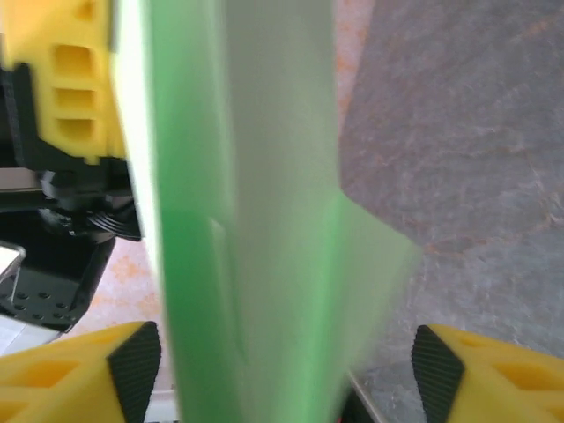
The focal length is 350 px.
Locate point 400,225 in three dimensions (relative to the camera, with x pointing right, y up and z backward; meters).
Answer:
(0.137, -0.020, -0.409)

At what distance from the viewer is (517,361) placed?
0.229 feet

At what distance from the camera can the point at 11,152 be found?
0.432ft

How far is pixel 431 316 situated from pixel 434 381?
27.6 centimetres

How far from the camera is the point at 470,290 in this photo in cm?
29.1

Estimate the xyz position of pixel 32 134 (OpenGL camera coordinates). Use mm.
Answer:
(-75, 22, -101)

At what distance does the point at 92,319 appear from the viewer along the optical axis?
0.625 m

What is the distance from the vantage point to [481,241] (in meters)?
0.291

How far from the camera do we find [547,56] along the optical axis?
26.4 centimetres

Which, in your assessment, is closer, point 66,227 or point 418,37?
point 66,227

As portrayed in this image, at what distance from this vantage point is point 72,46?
92 mm

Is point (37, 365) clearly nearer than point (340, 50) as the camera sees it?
Yes

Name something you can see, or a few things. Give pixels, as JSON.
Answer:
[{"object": "paper", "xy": [255, 220]}]

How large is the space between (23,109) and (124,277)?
60.1 cm

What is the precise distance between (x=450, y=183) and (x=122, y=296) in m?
0.581

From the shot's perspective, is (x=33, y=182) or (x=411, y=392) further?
(x=411, y=392)

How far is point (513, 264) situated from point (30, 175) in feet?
0.995

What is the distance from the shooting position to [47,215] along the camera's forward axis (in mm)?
194
